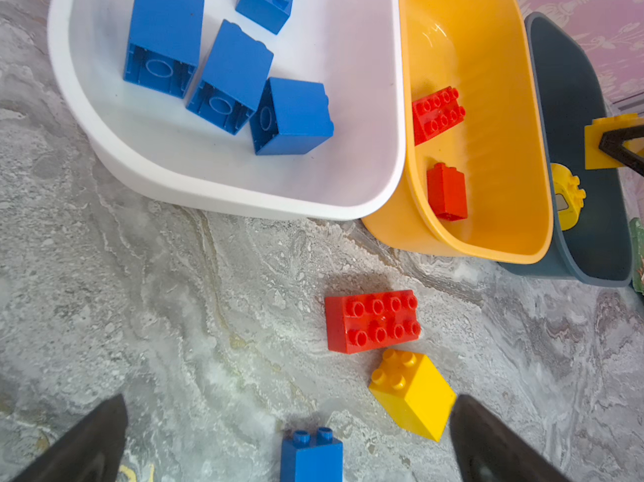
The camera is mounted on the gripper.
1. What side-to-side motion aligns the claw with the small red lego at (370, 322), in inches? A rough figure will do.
right 2 in
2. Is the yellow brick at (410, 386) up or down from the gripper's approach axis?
down
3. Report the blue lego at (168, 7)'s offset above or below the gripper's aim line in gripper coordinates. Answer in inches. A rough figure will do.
up 4 in
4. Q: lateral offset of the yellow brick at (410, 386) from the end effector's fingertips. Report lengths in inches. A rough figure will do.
right 3 in
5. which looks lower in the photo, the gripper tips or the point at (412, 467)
the point at (412, 467)
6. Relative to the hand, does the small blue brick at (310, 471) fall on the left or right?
right
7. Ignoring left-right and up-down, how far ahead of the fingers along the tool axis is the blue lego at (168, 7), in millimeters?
~128 mm
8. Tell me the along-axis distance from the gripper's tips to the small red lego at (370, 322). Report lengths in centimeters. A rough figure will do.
~10 cm
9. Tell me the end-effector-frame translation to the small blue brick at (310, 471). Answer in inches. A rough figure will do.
right 1 in; down 4 in; forward 2 in
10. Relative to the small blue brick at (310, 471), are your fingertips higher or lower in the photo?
higher
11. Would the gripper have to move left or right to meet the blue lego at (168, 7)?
left
